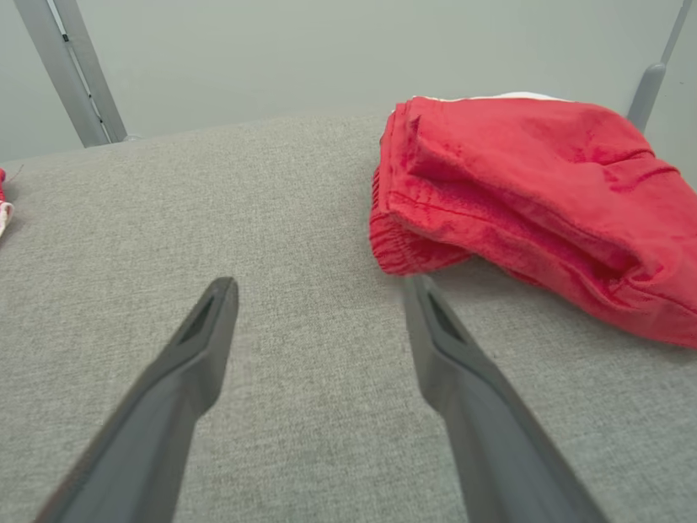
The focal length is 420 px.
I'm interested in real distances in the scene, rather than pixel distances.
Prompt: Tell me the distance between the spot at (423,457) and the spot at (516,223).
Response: 96 millimetres

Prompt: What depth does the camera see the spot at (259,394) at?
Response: 160 millimetres

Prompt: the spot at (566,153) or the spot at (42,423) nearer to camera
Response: The spot at (42,423)

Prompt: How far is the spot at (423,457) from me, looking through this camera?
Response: 147 millimetres

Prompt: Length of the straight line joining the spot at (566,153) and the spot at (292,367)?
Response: 183 millimetres

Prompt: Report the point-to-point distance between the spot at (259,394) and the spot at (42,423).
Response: 85 millimetres

